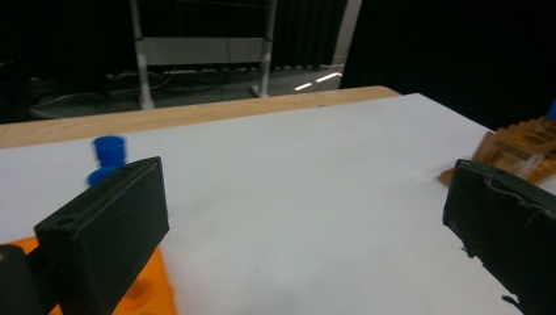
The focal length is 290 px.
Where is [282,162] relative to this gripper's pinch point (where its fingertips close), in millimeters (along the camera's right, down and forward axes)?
(-4, -2, 252)

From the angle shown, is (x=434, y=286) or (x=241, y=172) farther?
(x=241, y=172)

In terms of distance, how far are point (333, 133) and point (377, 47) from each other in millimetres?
1122

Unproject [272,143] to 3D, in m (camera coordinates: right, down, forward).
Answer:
(-0.008, -0.020, 0.396)

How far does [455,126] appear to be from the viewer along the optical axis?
0.531 m

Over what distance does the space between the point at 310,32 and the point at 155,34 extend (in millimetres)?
1271

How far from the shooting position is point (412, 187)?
0.359 meters

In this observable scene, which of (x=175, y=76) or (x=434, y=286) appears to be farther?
(x=175, y=76)

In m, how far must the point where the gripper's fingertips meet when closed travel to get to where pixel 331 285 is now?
0.159

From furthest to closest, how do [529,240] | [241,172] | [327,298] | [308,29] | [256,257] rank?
[308,29], [241,172], [256,257], [327,298], [529,240]

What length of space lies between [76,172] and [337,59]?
2.809 meters

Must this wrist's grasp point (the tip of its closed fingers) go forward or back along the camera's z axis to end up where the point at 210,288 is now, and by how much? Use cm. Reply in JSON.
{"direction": "forward", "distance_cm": 10.4}

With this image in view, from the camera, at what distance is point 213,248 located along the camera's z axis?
24.7 cm

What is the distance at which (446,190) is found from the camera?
362 millimetres

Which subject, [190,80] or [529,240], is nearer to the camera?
[529,240]

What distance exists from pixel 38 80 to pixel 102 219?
2.135 metres

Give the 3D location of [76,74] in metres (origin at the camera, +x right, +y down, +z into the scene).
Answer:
(-1.059, -0.441, 1.485)

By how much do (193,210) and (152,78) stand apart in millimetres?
1970

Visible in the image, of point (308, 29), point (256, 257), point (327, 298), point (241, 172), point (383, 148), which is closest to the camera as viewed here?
point (327, 298)

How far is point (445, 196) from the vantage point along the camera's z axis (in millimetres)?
353

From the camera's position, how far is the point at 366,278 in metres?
0.243

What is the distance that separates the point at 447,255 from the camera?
0.906ft

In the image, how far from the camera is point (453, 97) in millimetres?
1070

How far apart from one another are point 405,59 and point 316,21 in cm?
136.3

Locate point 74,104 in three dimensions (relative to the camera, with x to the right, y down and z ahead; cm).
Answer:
(-115.0, -30.3, 159.3)

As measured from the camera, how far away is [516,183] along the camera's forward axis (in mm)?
68

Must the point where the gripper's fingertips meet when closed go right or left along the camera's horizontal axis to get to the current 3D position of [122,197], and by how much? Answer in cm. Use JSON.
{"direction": "left", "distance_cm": 4.6}
